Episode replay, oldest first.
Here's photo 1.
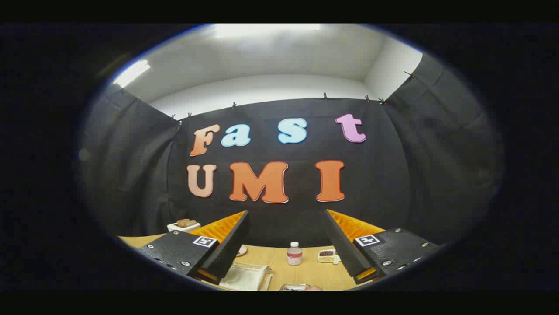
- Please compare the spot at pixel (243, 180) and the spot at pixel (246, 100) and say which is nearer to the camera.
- the spot at pixel (243, 180)
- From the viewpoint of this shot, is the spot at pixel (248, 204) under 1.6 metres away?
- yes
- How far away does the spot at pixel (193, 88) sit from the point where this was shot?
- ~1.300 metres
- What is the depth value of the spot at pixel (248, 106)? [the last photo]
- ~0.855 metres
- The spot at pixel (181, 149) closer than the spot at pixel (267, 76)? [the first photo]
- yes
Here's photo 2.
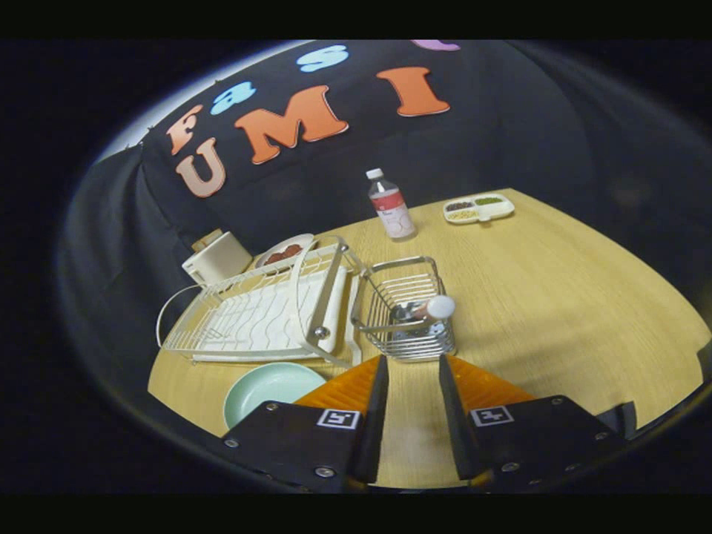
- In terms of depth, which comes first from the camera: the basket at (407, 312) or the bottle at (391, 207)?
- the basket
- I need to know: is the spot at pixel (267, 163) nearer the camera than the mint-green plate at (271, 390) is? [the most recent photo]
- no
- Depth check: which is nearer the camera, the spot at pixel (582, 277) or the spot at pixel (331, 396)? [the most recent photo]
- the spot at pixel (331, 396)
